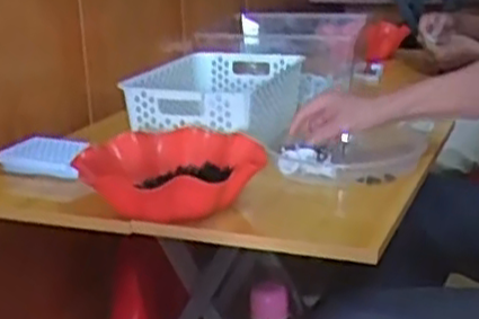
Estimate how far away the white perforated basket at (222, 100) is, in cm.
119.8
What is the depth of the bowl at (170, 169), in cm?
95.7
